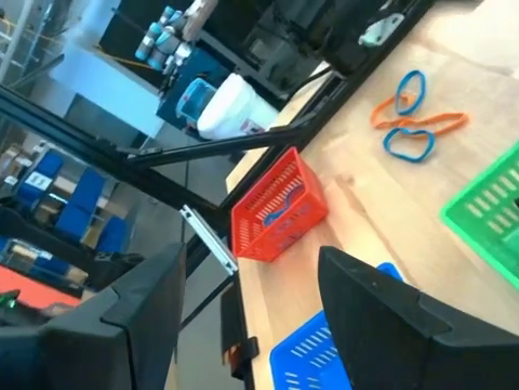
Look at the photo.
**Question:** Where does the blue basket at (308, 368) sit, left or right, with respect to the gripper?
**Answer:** Right

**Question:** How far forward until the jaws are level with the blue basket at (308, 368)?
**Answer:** 6.5in

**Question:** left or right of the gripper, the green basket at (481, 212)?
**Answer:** Right

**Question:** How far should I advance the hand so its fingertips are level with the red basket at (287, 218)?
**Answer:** 12.5in

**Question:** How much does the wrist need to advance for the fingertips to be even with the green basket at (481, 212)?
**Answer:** 5.7in

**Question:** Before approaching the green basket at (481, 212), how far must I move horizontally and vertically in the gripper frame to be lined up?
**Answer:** Right: 7.3in / down: 1.8in

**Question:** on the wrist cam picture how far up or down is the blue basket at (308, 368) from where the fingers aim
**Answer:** Down: 8.8in

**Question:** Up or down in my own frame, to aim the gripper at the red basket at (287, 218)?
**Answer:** Down

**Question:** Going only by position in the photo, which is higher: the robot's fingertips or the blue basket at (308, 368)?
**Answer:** The robot's fingertips

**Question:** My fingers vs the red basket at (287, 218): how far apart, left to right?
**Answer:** Right: 2.9in

